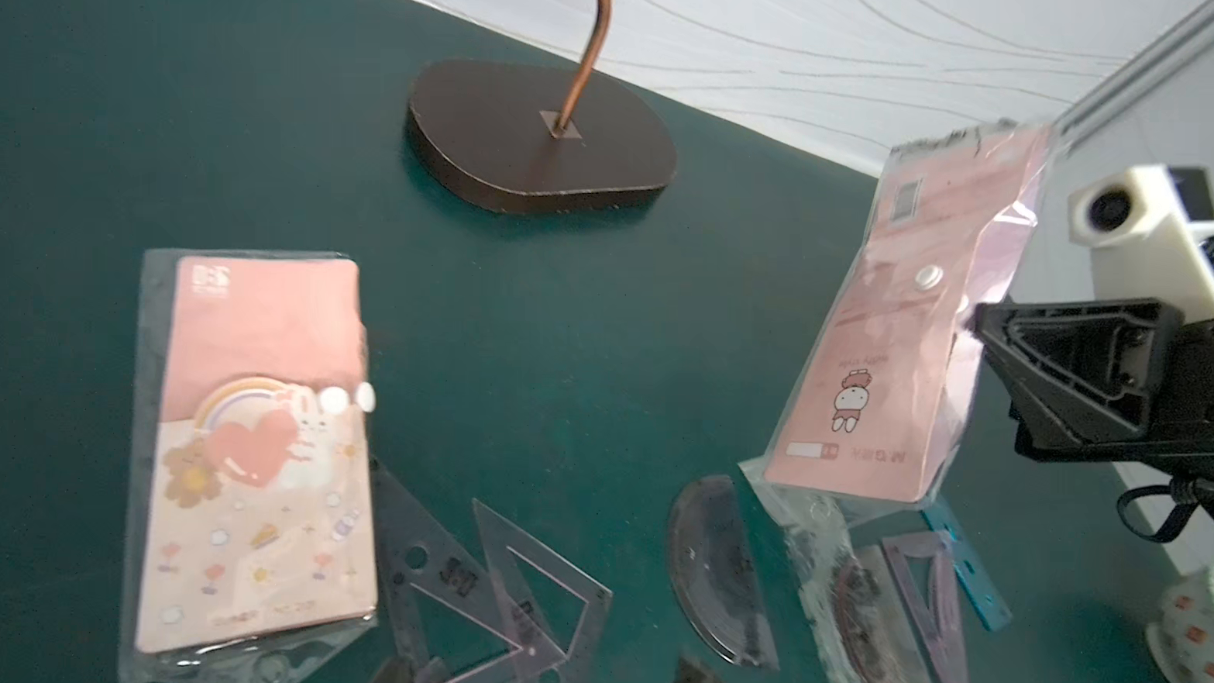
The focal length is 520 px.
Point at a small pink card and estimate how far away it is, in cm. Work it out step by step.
Location: (262, 508)
Edges: (256, 634), (261, 259)
Apparent span = √((261 − 256)² + (634 − 259)²) = 375 px
True span ≈ 15.8 cm
Depth = focal length × true span ÷ apparent span = 520 × 15.8 ÷ 375 = 21.9 cm
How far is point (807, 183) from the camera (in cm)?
52.9
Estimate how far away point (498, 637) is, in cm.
22.0
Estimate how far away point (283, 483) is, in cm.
20.7
